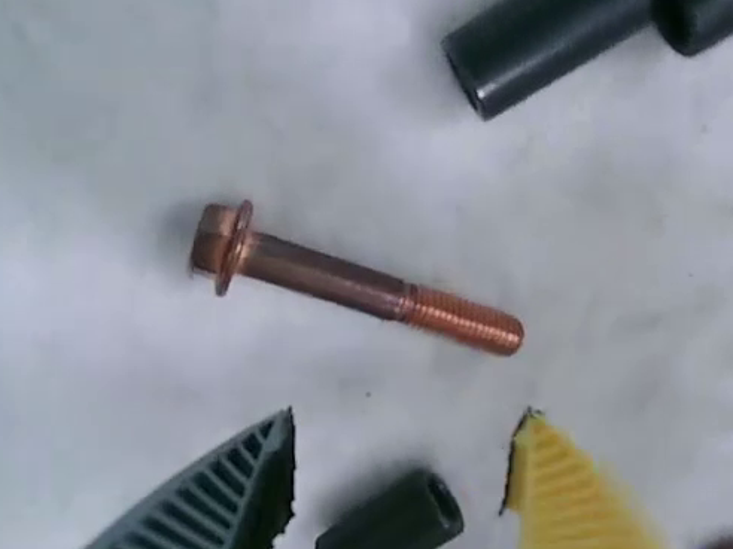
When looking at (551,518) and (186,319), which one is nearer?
(551,518)

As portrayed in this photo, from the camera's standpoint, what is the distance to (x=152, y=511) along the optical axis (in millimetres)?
93

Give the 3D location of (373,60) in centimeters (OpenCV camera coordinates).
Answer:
(0.1, -4.3, 13.6)

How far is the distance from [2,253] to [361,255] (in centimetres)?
8.0

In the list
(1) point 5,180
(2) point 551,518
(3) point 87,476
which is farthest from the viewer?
(3) point 87,476

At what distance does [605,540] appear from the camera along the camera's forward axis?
9.1 cm

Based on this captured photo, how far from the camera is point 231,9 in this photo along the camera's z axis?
0.132m

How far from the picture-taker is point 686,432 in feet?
0.560

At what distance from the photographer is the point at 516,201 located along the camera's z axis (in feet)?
0.484

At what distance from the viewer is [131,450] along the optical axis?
16.5 centimetres

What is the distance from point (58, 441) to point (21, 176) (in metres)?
0.066

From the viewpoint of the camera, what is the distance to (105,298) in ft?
0.496

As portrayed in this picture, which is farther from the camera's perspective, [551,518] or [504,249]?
[504,249]

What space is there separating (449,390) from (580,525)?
70 mm

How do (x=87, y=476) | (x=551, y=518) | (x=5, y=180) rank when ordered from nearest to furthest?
(x=551, y=518) → (x=5, y=180) → (x=87, y=476)

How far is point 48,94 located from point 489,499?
5.56 inches

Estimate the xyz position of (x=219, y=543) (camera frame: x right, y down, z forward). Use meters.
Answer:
(-0.020, 0.036, 0.089)

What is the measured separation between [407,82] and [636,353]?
0.084m

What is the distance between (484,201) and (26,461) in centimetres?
12.8

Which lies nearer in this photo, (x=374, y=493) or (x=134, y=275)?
(x=134, y=275)

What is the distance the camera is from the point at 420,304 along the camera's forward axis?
0.145 m

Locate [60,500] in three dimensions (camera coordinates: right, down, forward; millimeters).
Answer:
(-78, 58, 168)

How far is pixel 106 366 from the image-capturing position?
0.157m
